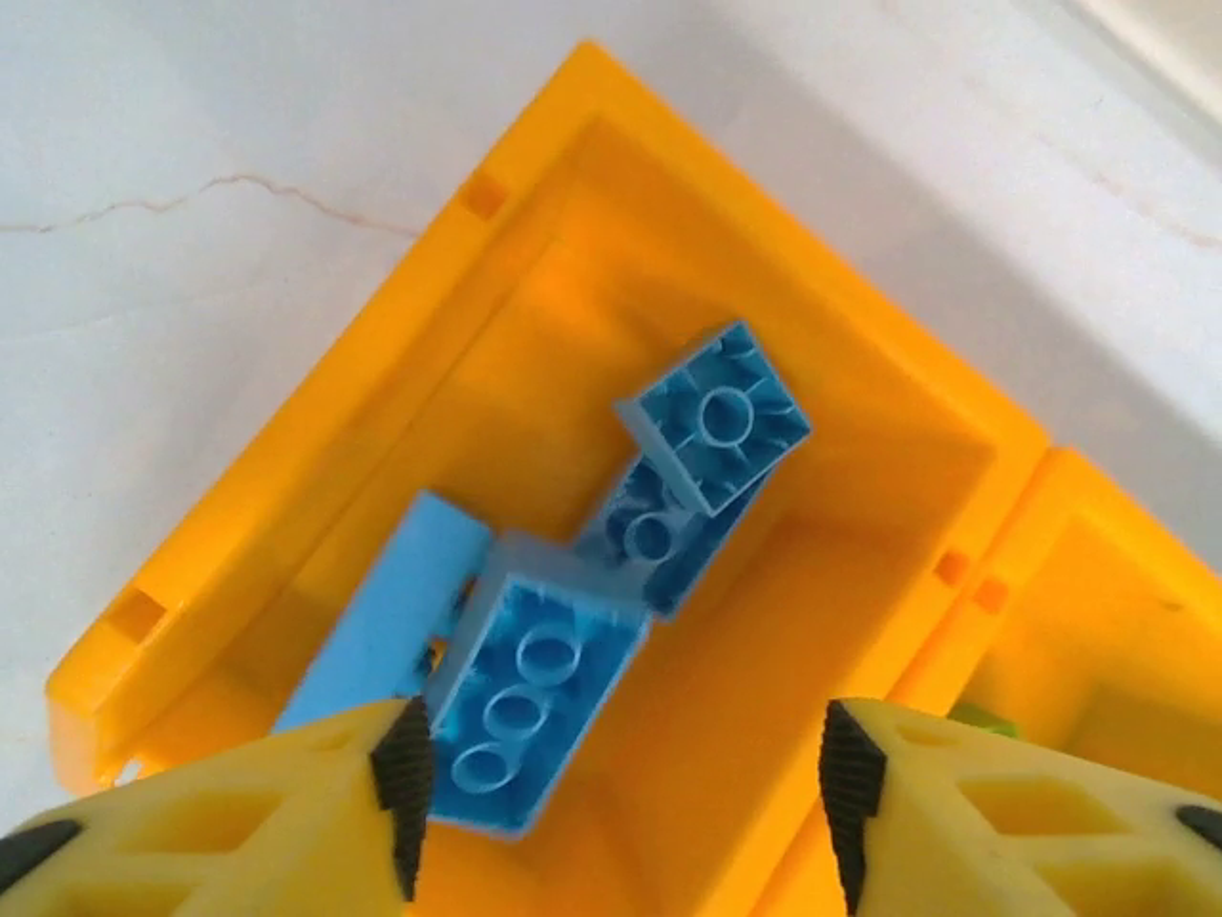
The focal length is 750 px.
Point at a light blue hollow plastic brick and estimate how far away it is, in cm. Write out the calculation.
Location: (715, 425)
Opposite edges: (655, 467), (779, 381)
Apparent span = √((779 - 655)² + (467 - 381)²) = 151 px
Actual span ≈ 3.4 cm
Depth = focal length × actual span / apparent span = 750 × 3.4 / 151 = 16.9 cm
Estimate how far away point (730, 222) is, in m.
0.139
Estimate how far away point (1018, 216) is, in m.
0.237
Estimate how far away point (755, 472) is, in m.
0.169
